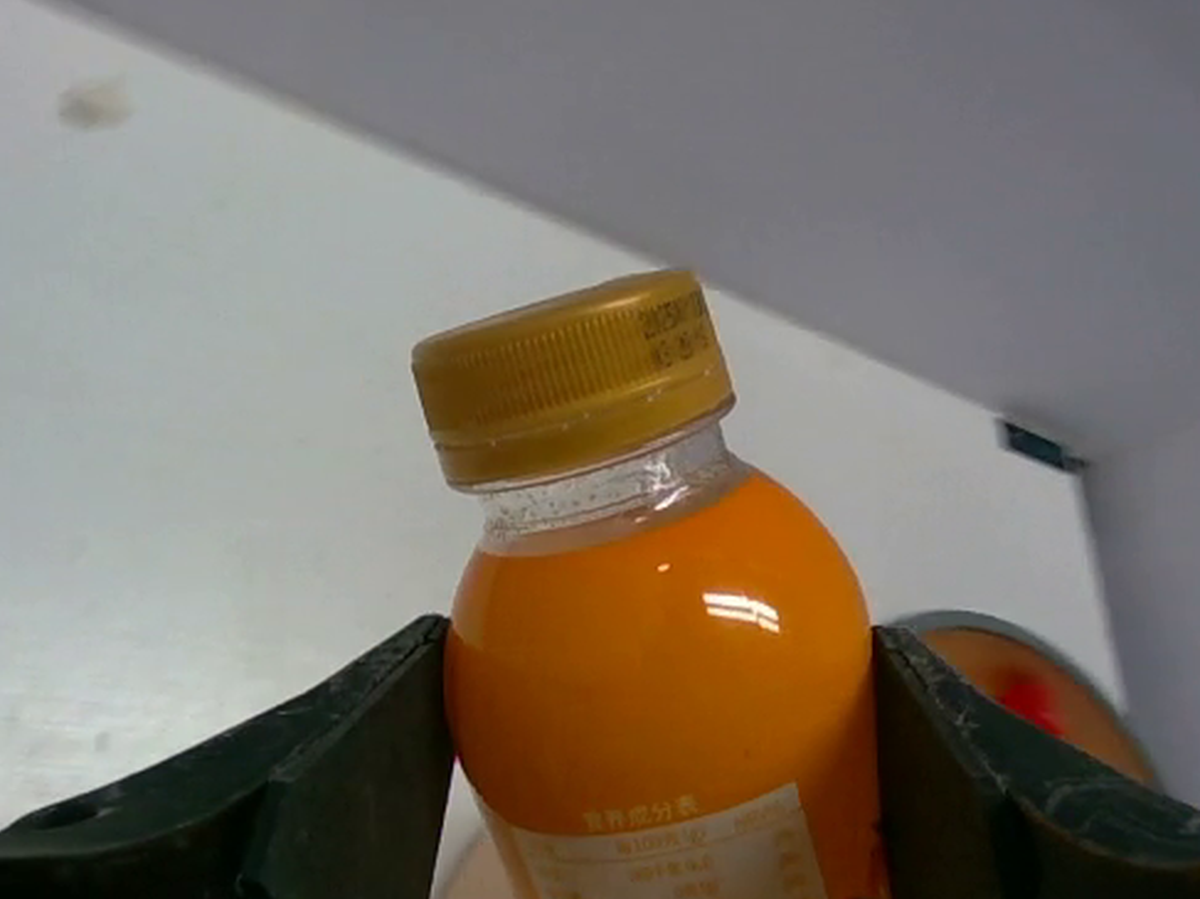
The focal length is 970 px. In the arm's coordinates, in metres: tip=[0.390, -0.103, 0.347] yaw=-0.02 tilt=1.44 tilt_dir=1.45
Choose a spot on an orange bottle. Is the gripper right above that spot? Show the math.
Orange bottle: pixel (661, 663)
Spot straight below the gripper: (666, 645)
Offset right in the image ~ -0.020 m
Offset up in the image ~ -0.016 m
Image right, in the arm's axes = (cos(yaw), sin(yaw)) = (cos(-0.02), sin(-0.02)) = (1.000, -0.020)
Image up, in the arm's axes = (-sin(yaw), cos(yaw)) = (0.020, 1.000)
Move = offset right * image right + offset up * image up = -0.020 * (1.000, -0.020) + (-0.016) * (0.020, 1.000) = (-0.020, -0.016) m
New position = tip + move = (0.390, -0.103) + (-0.020, -0.016) = (0.370, -0.119) m
Length of the move = sqrt((-0.020)**2 + (-0.016)**2) = 0.026 m
Lined up (within 0.02 m)? 0.026 >= 0.02, so no
